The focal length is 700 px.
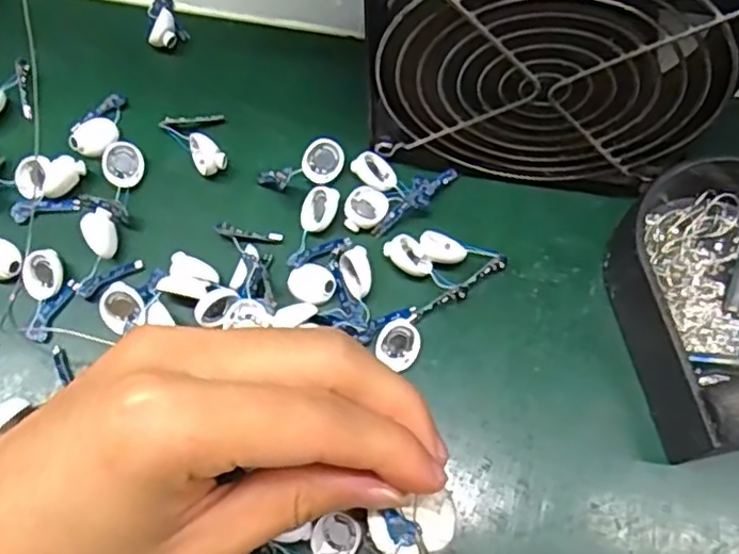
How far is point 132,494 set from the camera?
0.543 feet

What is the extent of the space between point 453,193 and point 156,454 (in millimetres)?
166

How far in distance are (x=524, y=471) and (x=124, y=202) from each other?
184 millimetres

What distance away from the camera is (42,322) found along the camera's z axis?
262 mm

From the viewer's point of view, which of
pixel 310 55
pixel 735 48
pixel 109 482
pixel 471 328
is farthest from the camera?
pixel 310 55

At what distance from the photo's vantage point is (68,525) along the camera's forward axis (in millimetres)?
167

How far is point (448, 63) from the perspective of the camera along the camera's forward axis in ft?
0.740

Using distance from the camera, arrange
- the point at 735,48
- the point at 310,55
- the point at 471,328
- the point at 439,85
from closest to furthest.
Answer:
the point at 735,48
the point at 439,85
the point at 471,328
the point at 310,55

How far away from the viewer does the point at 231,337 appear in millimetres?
186

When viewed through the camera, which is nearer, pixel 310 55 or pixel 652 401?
pixel 652 401

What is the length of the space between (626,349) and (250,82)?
0.194 m

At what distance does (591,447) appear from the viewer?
24.7 centimetres

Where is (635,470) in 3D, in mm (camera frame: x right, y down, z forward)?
(93, 68, 244)

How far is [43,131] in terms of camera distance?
0.291 m

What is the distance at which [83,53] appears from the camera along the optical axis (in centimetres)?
30.3

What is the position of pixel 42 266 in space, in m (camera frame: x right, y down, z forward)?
(-0.124, -0.004, 0.263)

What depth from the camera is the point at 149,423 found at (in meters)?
0.159

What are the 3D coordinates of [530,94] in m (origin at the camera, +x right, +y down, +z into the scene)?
(0.054, -0.061, 0.232)

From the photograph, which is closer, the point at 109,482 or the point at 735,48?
the point at 109,482

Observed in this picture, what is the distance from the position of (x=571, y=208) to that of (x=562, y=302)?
0.132ft

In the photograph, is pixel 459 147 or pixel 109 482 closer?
pixel 109 482

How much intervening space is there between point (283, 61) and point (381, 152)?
7.2cm

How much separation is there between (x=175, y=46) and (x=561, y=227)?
0.606 feet
